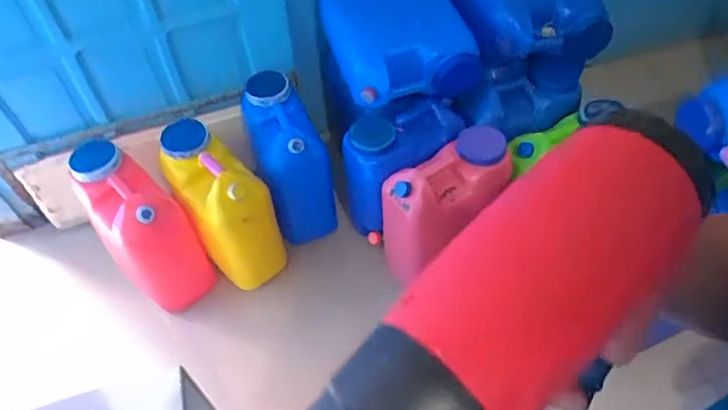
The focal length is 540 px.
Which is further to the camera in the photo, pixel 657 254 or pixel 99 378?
pixel 99 378

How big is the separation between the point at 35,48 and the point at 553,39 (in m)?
1.272

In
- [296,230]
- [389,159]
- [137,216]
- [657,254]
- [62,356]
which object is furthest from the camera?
[62,356]

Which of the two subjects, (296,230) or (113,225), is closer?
(113,225)

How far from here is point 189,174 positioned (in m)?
1.363

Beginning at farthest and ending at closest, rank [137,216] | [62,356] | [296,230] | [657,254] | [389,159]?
[62,356]
[296,230]
[389,159]
[137,216]
[657,254]

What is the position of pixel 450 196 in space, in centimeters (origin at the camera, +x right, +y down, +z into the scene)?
(21.0, -2.0, 131.3)

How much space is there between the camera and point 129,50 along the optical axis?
4.510 ft

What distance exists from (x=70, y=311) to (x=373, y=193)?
1074mm

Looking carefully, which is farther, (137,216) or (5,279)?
(5,279)

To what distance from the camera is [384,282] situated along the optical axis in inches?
66.17

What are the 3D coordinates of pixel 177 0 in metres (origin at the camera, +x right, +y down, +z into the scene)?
(-0.456, -0.500, 1.327)

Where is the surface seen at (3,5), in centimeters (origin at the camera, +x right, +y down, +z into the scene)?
(-78.9, -43.6, 118.9)

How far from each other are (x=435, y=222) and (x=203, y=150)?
23.07 inches

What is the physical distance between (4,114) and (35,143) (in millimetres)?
104

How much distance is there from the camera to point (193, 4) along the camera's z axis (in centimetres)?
134.0

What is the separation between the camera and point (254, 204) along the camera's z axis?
1368mm

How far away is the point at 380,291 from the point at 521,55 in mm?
798

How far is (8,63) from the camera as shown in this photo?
1.277 metres

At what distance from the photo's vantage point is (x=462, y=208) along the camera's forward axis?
1.335 metres

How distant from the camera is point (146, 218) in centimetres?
125.3

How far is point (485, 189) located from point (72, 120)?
43.17 inches

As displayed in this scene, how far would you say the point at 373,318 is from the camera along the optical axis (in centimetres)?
169.4
